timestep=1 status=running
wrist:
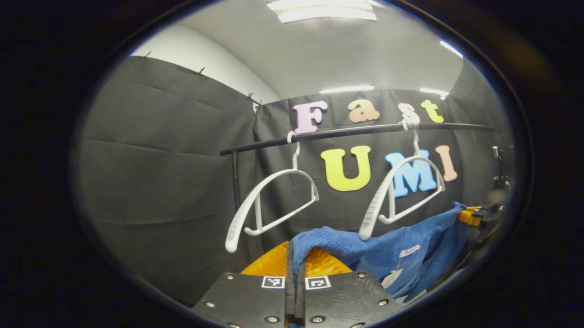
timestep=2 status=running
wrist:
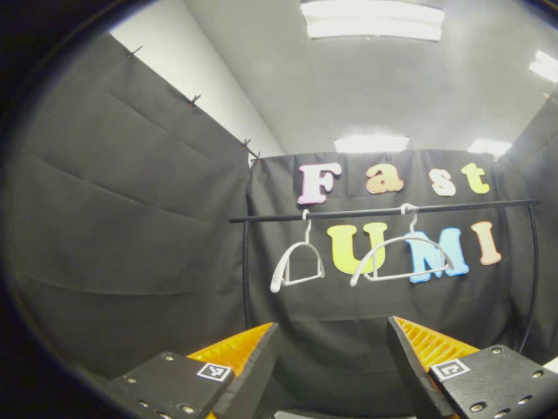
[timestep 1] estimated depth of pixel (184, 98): 640 mm.
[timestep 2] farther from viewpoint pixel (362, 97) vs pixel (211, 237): Pixel (362, 97).
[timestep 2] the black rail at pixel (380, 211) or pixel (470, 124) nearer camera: The black rail at pixel (380, 211).
